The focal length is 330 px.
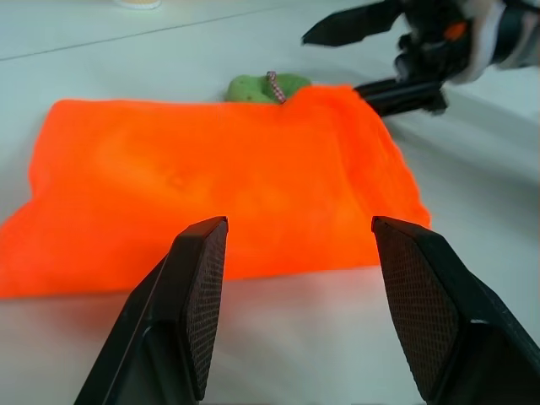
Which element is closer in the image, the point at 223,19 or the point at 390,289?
the point at 390,289

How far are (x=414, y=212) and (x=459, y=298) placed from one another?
119mm

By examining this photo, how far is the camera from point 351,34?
27.1cm

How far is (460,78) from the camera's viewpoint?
23.8cm

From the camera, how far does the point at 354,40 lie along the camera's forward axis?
0.277m

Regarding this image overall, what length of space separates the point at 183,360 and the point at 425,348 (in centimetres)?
5.0

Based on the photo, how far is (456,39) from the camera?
223 millimetres

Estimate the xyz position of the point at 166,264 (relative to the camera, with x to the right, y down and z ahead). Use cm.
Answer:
(-2.2, 1.3, 7.1)

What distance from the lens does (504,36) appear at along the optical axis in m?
0.219

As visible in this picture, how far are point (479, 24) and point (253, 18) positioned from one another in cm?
26.7

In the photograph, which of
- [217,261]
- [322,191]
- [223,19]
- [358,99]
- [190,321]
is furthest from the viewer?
[223,19]

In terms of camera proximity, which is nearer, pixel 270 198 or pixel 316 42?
pixel 270 198

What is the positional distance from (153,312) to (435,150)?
280mm

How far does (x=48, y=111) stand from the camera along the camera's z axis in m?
0.211

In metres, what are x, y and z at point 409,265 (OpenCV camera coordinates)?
(0.033, 0.015, 0.078)

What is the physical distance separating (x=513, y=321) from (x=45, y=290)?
15.0 centimetres

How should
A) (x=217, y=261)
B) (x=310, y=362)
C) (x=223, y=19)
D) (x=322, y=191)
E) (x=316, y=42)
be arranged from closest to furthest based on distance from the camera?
1. (x=217, y=261)
2. (x=310, y=362)
3. (x=322, y=191)
4. (x=316, y=42)
5. (x=223, y=19)

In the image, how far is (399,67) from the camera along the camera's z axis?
258 mm

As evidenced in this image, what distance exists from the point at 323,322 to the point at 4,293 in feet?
0.420

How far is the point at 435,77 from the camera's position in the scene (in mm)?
236

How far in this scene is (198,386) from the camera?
0.068 meters

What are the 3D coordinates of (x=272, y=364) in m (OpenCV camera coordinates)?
(0.001, 0.064, 0.132)
